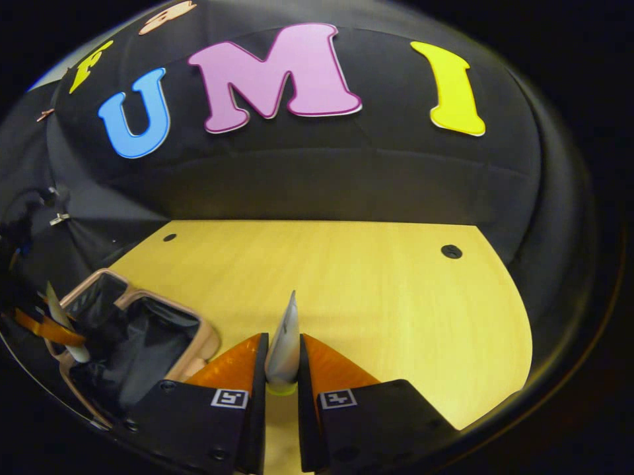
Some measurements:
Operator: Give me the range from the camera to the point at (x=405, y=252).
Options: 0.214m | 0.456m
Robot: 0.456m
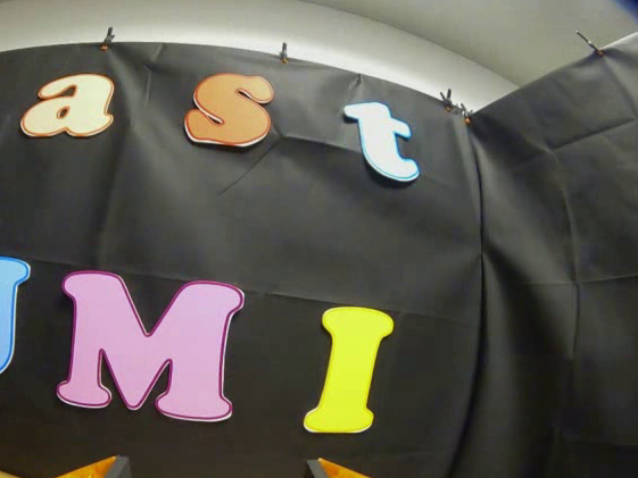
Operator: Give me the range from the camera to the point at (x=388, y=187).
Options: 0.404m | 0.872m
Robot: 0.872m
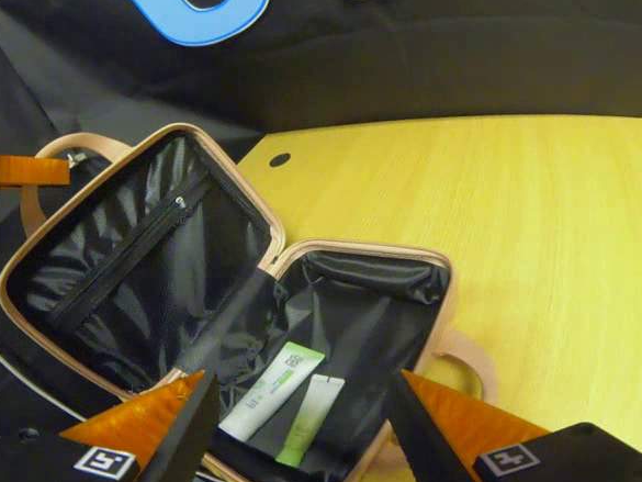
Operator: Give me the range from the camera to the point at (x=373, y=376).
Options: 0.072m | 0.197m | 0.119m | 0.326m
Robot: 0.326m
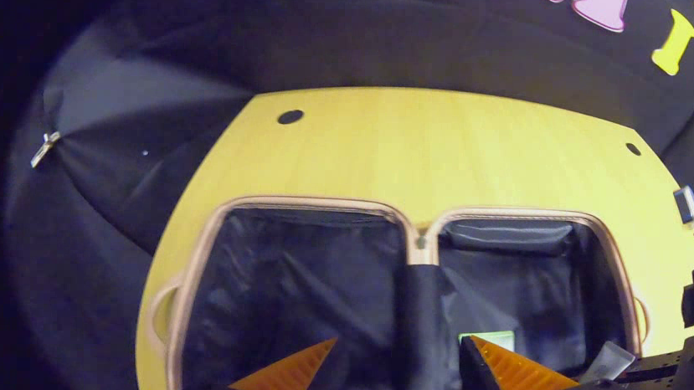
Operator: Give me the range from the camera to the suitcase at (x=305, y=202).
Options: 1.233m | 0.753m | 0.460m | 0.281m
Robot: 0.281m
